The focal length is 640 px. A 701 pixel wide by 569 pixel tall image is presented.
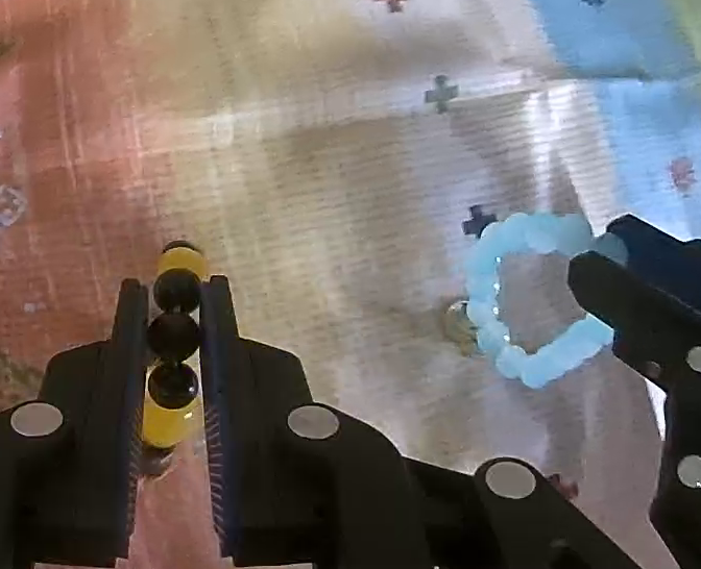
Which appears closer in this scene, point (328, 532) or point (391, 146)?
point (328, 532)

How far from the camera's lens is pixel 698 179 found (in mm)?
313

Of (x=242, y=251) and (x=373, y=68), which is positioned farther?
(x=373, y=68)

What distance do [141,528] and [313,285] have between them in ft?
0.34

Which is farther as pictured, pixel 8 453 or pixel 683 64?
pixel 683 64

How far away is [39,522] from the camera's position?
0.06 metres

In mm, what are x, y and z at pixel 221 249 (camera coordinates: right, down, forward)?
(-45, -12, 220)

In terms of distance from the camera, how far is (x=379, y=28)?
26.2 cm

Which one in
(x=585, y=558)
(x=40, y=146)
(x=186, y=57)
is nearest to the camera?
(x=585, y=558)

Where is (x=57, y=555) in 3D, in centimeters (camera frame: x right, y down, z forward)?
(-3.1, 3.3, 6.4)

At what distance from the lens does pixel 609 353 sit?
0.850 ft

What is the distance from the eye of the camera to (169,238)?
21.5 cm

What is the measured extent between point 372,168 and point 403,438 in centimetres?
10.2

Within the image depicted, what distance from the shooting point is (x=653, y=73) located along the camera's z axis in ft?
1.06

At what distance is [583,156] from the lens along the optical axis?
280mm

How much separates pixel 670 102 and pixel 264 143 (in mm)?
236

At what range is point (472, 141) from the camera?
0.26 metres

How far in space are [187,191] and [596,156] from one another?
0.19m

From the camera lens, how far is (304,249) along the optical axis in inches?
9.05

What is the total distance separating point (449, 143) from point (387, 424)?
114 mm

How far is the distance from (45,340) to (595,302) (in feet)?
0.55

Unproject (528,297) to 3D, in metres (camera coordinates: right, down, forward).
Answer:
(0.073, 0.008, 0.256)

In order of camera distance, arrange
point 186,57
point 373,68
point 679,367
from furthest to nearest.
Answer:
point 373,68 > point 186,57 > point 679,367
